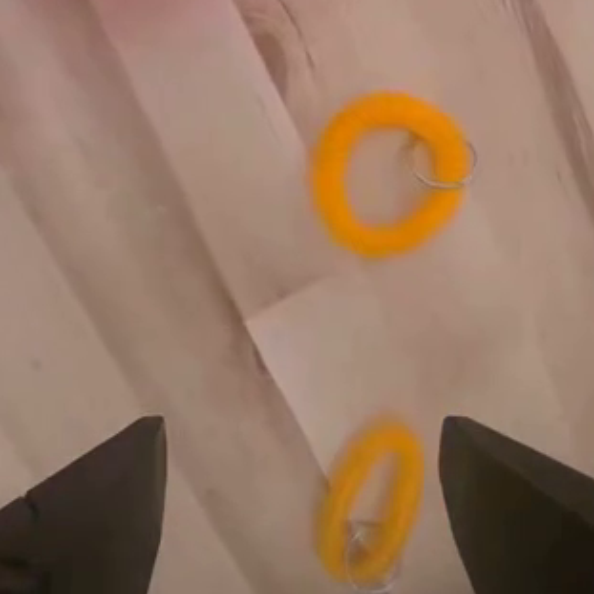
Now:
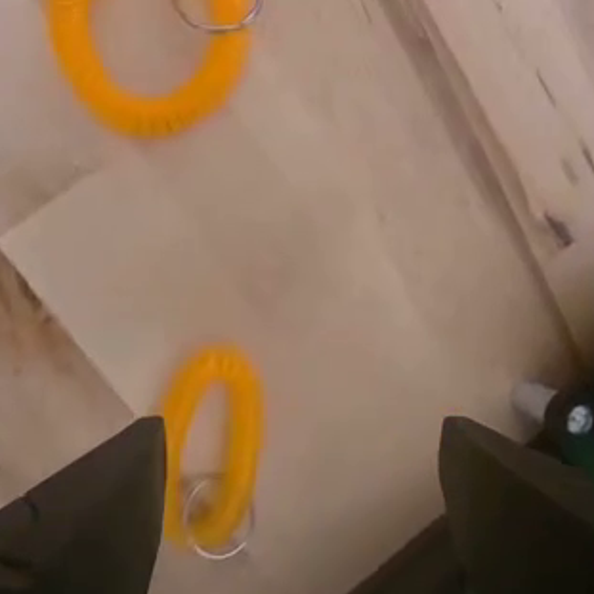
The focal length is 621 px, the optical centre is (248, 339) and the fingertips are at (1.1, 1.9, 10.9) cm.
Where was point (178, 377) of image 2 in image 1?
[359, 443]
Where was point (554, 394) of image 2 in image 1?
out of view
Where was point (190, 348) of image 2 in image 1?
[372, 421]
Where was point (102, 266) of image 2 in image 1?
[317, 349]
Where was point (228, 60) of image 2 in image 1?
[442, 207]
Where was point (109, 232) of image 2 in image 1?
[328, 324]
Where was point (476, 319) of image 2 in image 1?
out of view
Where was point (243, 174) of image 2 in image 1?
[438, 292]
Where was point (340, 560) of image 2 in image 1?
out of view
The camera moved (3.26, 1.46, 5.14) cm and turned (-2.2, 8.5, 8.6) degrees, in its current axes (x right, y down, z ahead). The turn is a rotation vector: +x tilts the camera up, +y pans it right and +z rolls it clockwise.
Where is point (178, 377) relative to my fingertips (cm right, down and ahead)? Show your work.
Match in image 1: (359, 443)
Lens distortion: small
Corrected for the turn = (359, 443) rotated by (2.2, -8.5, -8.6) degrees = (278, 407)
Shift in x = 278 − 178 = 100 px
Pixels from centre = 278 − 248 = 30 px
Depth = (focal length × move right − pixels from centre × move ahead) / shift = (621 × 3.26 − 30 × 5.14) / 100 = (2024.46 − 154.2) / 100 = 1870.26 / 100 = 18.7 cm
Right of the camera = (x − centre x) × depth / focal length = (178 − 248) × 18.7 / 621 = -2.1 cm
Down from the camera = (y − centre y) × depth / focal length = (377 − 339) × 18.7 / 621 = 1.1 cm
From the fingertips = (right, down, depth) − fingertips = (-2.1, 1.1, 18.7) − (1.1, 1.9, 10.9) = (-3.2, -0.8, 7.8) cm
Would the fingertips close on that exact spot? no
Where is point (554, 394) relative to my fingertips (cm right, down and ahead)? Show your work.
Match in image 1: out of view, so can't triangulate
Estimated depth ≈ 20.8 cm
Right of the camera = (x − centre x) × depth / focal length = (554 − 248) × 20.8 / 621 = 10.2 cm
Down from the camera = (y − centre y) × depth / focal length = (394 − 339) × 20.8 / 621 = 1.8 cm
From the fingertips = (right, down, depth) − fingertips = (10.2, 1.8, 20.8) − (1.1, 1.9, 10.9) = (9.1, -0.1, 9.9) cm
Would the fingertips close on that exact spot? no
